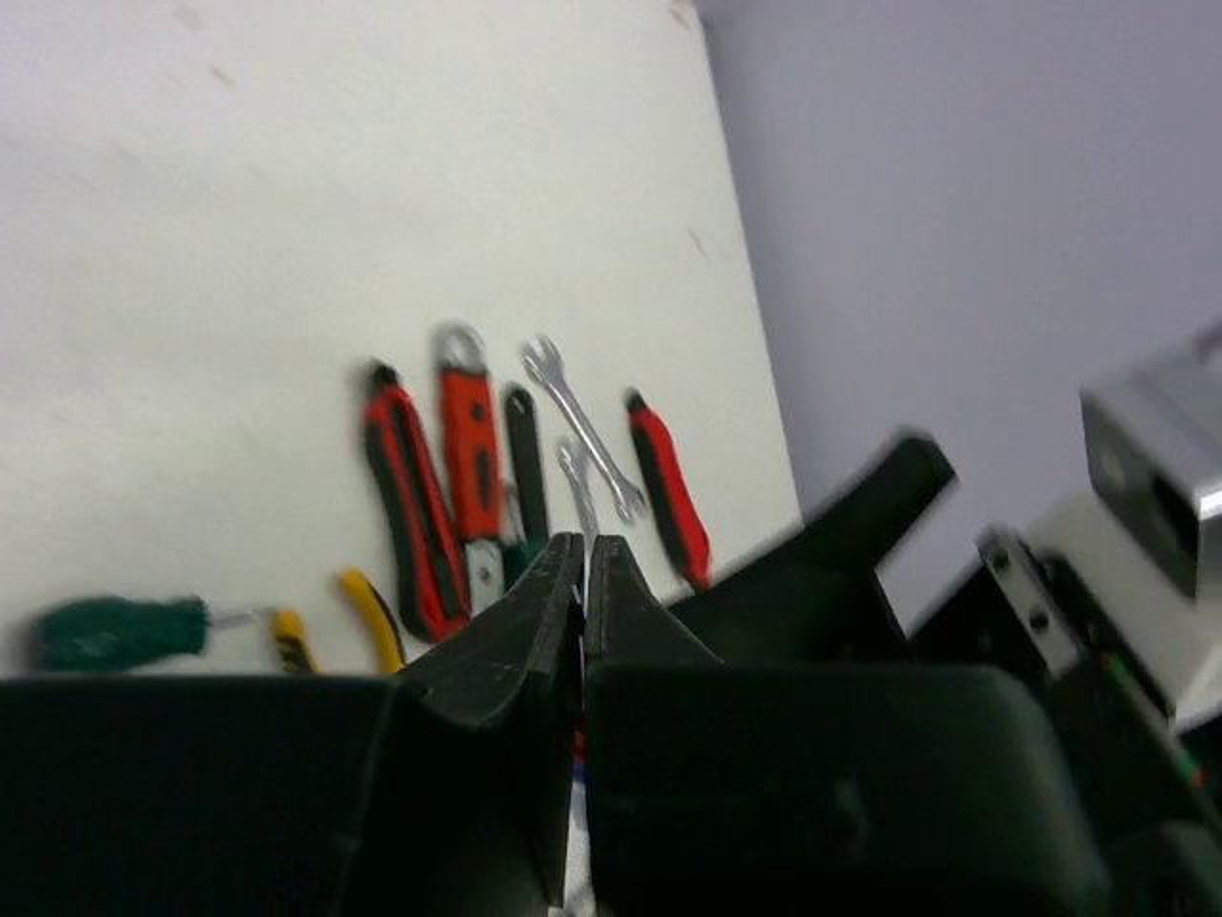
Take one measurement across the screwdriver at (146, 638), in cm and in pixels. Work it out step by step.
Physical size ≈ 2.4 cm
Edges: (146, 600), (146, 663)
Size in the image = 663 - 600 = 63 px
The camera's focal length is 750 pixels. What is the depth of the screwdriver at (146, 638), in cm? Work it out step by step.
Distance from the camera = focal length * physical size / size in the image = 750 * 2.4 / 63 = 28.6 cm
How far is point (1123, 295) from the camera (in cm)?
62.4
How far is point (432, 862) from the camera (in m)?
0.04
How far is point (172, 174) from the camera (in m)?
0.34
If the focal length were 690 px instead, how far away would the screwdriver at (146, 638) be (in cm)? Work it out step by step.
Distance from the camera = focal length * physical size / size in the image = 690 * 2.4 / 63 = 26.3 cm
